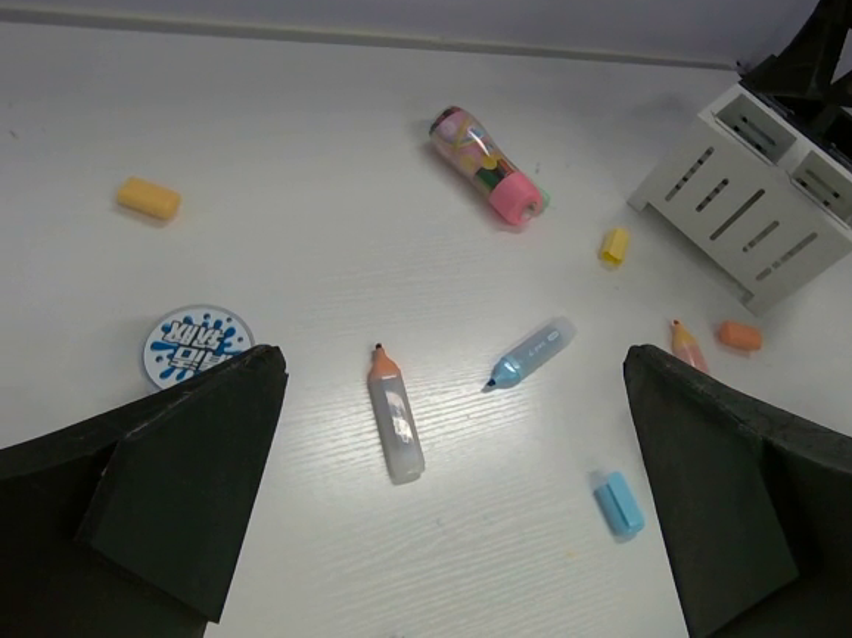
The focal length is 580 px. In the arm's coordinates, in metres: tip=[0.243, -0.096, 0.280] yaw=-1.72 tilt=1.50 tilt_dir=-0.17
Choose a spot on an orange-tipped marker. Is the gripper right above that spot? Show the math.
Orange-tipped marker: at (385, 379)
Going straight down, the gripper lands at: (336, 552)
Offset right in the image ≈ 0.020 m
Offset up in the image ≈ 0.118 m
Image right, in the arm's axes = (cos(yaw), sin(yaw)) = (cos(-1.72), sin(-1.72)) = (-0.149, -0.989)
Image up, in the arm's axes = (-sin(yaw), cos(yaw)) = (0.989, -0.149)
Move = offset right * image right + offset up * image up = 0.020 * (-0.149, -0.989) + 0.118 * (0.989, -0.149) = (0.114, -0.037) m
Goal = tip + move = (0.243, -0.096) + (0.114, -0.037) = (0.357, -0.133) m
Distance to move = sqrt(0.114^2 + (-0.037)^2) = 0.120 m
Lined up (within 0.02 m)? 0.120 >= 0.02, so no
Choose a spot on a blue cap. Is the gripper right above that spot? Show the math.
Blue cap: at (613, 497)
Going straight down, the gripper lands at: (336, 552)
Offset right in the image ≈ 0.198 m
Offset up in the image ≈ 0.048 m
Image right, in the arm's axes = (cos(yaw), sin(yaw)) = (cos(-1.72), sin(-1.72)) = (-0.149, -0.989)
Image up, in the arm's axes = (-sin(yaw), cos(yaw)) = (0.989, -0.149)
Move = offset right * image right + offset up * image up = 0.198 * (-0.149, -0.989) + 0.048 * (0.989, -0.149) = (0.018, -0.203) m
Goal = tip + move = (0.243, -0.096) + (0.018, -0.203) = (0.261, -0.299) m
Distance to move = sqrt(0.018^2 + (-0.203)^2) = 0.204 m
Lined up (within 0.02 m)? 0.204 >= 0.02, so no
